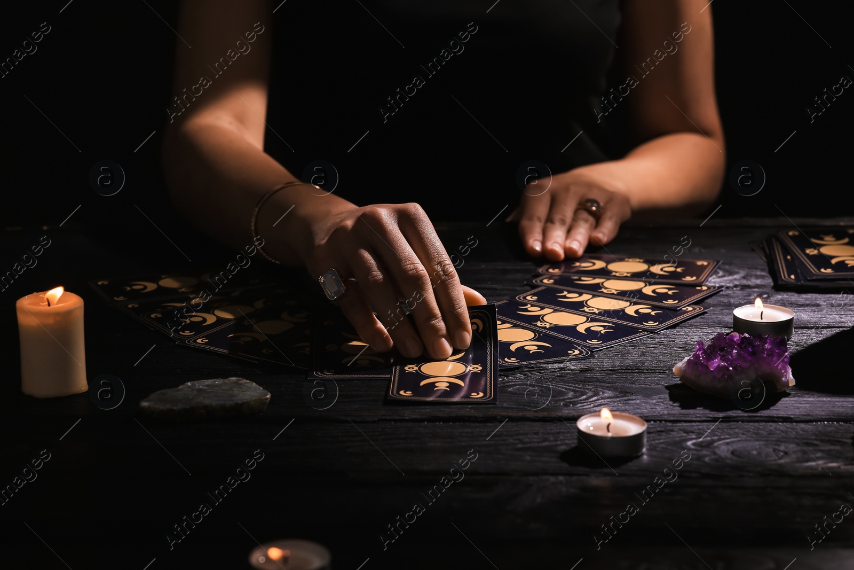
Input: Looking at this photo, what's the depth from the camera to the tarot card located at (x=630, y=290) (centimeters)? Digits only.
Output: 78.2
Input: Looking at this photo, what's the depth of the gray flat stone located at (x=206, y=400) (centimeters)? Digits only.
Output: 60.6
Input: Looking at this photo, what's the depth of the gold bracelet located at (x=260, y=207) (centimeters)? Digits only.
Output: 83.4
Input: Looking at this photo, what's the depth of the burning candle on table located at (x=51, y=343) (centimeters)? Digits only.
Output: 62.2
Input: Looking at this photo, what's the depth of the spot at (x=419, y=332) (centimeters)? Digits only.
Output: 67.8
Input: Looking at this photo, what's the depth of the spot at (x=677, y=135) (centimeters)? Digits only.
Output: 106.9
